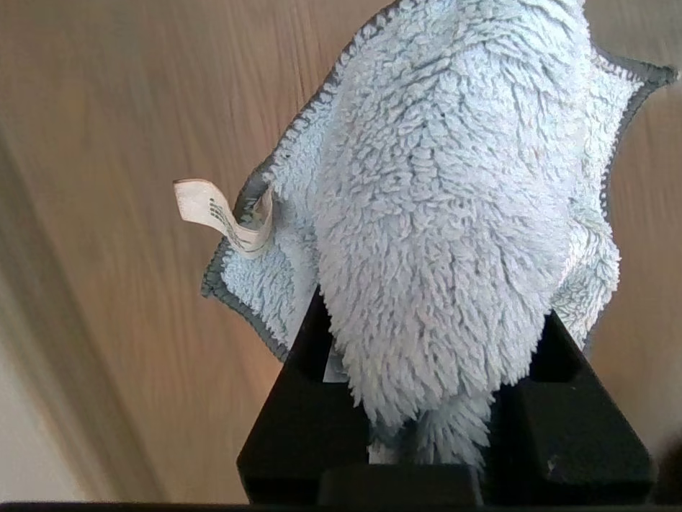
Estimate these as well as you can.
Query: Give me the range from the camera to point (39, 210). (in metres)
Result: 0.387m
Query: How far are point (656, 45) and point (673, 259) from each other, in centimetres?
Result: 18.9cm
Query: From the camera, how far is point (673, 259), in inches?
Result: 15.7in
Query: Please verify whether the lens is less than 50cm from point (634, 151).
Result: Yes
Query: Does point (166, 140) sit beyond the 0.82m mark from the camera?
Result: No
